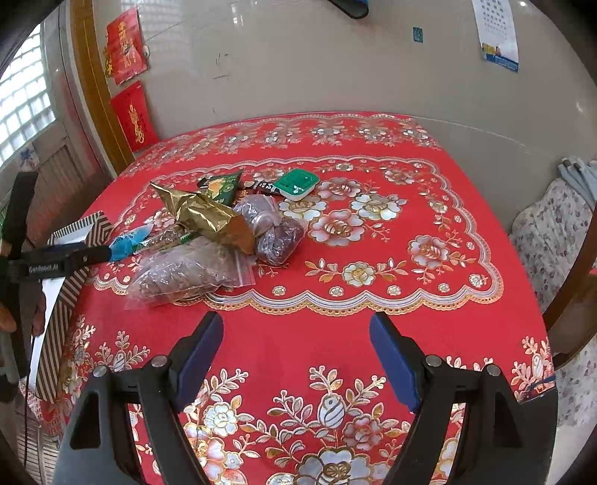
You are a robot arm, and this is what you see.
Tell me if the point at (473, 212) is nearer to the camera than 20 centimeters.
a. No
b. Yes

a

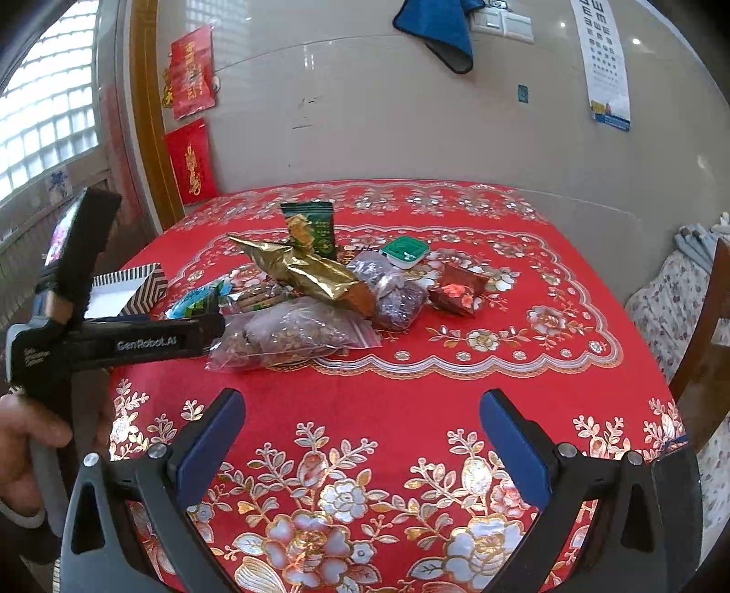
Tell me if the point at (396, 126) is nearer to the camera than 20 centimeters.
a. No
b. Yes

a

